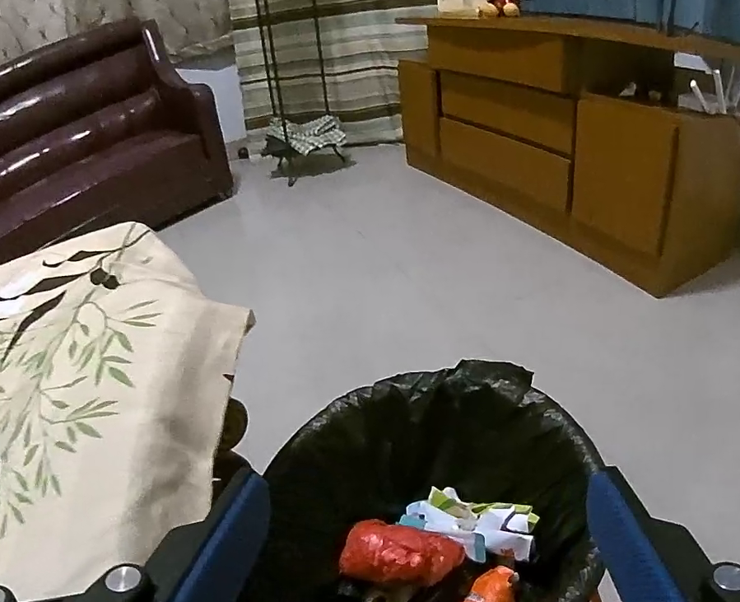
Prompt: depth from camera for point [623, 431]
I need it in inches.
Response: Approximately 34.6 in.

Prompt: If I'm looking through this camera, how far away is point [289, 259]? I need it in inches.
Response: 64.7 in from the camera.

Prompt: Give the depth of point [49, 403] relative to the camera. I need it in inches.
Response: 10.4 in.

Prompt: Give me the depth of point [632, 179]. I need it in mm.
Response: The camera is 1142 mm from point [632, 179].

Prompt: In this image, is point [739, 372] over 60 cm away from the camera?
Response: yes

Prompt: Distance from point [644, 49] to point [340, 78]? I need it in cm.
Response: Roughly 147.4 cm.

